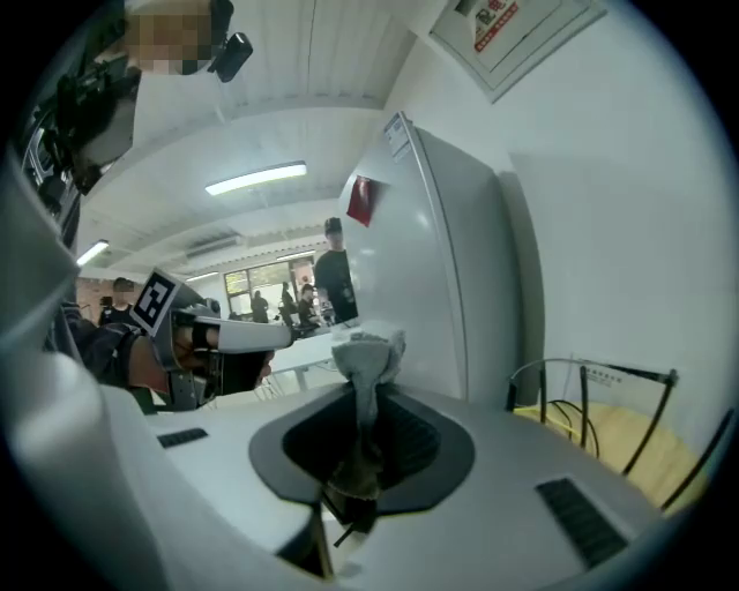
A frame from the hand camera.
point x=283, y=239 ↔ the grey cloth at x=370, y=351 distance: 429.4 cm
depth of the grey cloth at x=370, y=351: 10.3 cm
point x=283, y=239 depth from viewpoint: 369.3 cm
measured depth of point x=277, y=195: 247.2 cm
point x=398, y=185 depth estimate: 39.9 cm
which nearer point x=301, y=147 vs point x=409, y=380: Point x=409, y=380
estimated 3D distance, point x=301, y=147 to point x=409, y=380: 255.0 cm
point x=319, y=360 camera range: 87.4 cm
